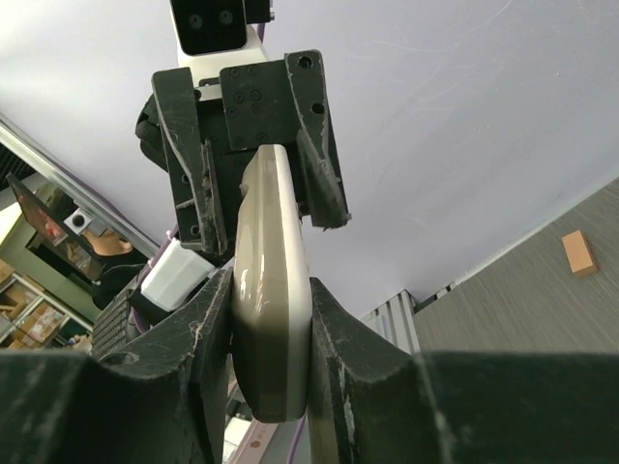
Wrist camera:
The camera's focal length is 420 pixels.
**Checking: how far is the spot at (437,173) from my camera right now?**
Maybe 29.4 in.

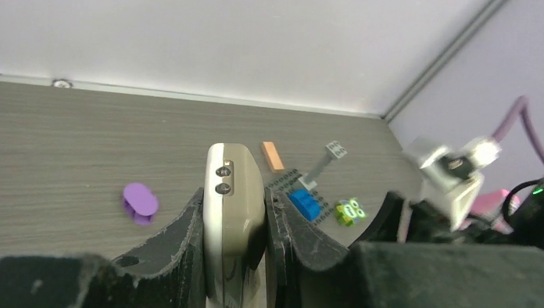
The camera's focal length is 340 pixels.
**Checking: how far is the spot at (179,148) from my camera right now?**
Maybe 25.6 in.

